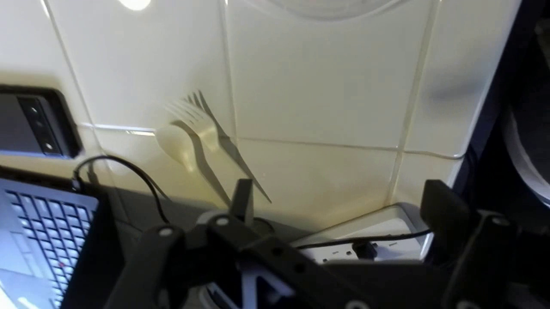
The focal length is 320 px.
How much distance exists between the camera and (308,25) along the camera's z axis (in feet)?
0.79

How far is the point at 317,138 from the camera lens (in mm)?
292

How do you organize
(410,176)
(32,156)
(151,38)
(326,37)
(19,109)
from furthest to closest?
(32,156) > (19,109) > (410,176) > (151,38) > (326,37)

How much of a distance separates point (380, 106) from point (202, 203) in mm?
221

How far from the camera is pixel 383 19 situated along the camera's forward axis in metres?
0.23

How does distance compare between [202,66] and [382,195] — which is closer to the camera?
[202,66]

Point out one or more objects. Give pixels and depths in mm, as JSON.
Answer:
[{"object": "pale spoon", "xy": [177, 145], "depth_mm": 315}, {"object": "pale plastic fork", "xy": [209, 137], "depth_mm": 312}]

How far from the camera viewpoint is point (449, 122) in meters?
0.26

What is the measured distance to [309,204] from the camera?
337 millimetres

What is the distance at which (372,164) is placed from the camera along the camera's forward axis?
29.7 cm

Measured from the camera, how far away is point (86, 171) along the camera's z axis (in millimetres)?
370

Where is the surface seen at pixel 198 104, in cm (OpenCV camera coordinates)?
(-7.4, -4.8, 29.4)

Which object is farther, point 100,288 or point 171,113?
point 100,288

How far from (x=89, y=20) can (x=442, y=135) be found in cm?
31.7

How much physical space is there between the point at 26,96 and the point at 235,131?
0.681 feet

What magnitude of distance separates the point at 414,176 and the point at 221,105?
0.19 meters

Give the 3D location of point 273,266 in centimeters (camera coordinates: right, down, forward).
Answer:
(-0.1, 3.0, 8.5)

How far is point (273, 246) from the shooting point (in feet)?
0.30
